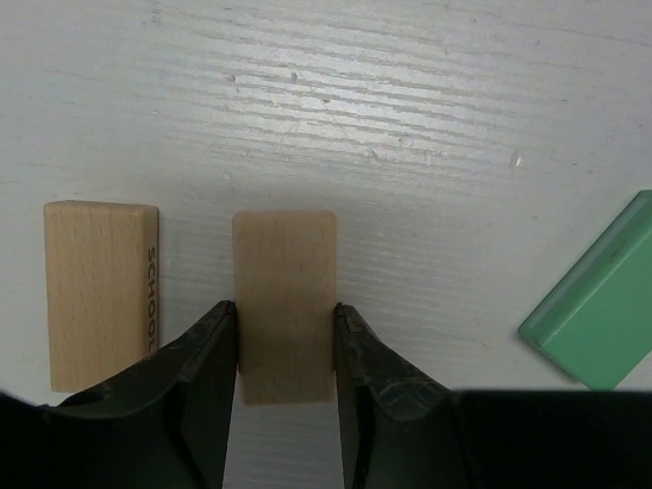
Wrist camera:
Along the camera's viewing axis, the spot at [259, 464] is 16.0 cm out.
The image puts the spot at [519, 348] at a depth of 15.7 cm.
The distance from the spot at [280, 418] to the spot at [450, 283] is 7.3 cm.
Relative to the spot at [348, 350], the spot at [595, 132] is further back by 4.3 cm.
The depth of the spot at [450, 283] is 15.3 cm.
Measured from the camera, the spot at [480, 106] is 14.6 cm away.
